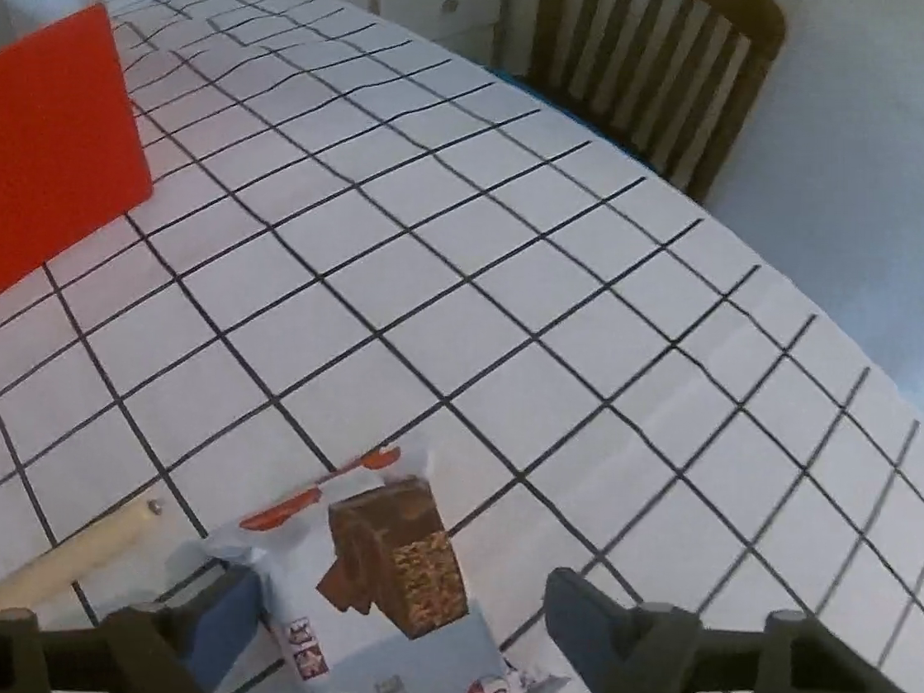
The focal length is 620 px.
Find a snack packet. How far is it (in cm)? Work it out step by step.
Pixel: (386, 584)
Opposite edges: (292, 667), (459, 570)
Span in the image = √((459 - 292)² + (667 - 570)²) = 193 px
True span ≈ 5.0 cm
Depth = focal length · true span / span in the image = 620 · 5.0 / 193 = 16.1 cm
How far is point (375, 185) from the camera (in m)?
0.270
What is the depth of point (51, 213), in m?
0.228
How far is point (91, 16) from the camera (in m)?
0.173
